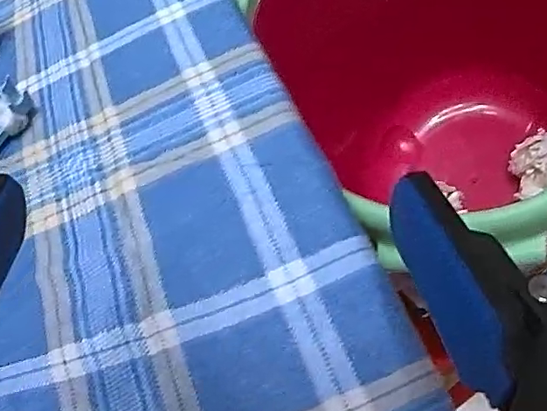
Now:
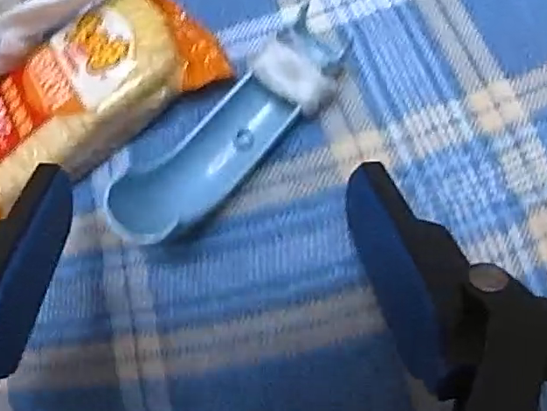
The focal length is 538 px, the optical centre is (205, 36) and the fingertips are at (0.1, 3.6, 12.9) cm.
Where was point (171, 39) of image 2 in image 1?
out of view
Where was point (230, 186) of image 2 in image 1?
out of view
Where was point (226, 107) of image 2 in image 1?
out of view
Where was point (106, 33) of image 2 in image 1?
out of view
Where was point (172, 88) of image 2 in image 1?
out of view
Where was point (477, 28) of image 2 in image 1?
[106, 79]
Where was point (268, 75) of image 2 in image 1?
out of view
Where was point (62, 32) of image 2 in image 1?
out of view
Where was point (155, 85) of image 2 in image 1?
out of view
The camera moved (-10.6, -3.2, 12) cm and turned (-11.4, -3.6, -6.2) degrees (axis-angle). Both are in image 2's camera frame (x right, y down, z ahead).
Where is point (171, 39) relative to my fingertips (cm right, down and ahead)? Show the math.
Match in image 1: out of view, so can't triangulate
Depth ≈ 14.7 cm
Right of the camera = (x − centre x) × depth ÷ focal length = (171 − 205) × 14.7 ÷ 538 = -0.9 cm
Down from the camera = (y − centre y) × depth ÷ focal length = (39 − 36) × 14.7 ÷ 538 = 0.1 cm
Offset = (right, down, depth) − fingertips = (-0.9, 0.1, 14.7) − (0.1, 3.6, 12.9) = (-1.0, -3.5, 1.8) cm
Between the fingers? no
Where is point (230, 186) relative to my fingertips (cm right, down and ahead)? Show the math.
Match in image 1: out of view, so can't triangulate
Depth ≈ 12.7 cm
Right of the camera = (x − centre x) × depth ÷ focal length = (230 − 205) × 12.7 ÷ 538 = 0.6 cm
Down from the camera = (y − centre y) × depth ÷ focal length = (186 − 36) × 12.7 ÷ 538 = 3.5 cm
Offset = (right, down, depth) − fingertips = (0.6, 3.5, 12.7) − (0.1, 3.6, 12.9) = (0.5, -0.1, -0.2) cm
Between the fingers? yes
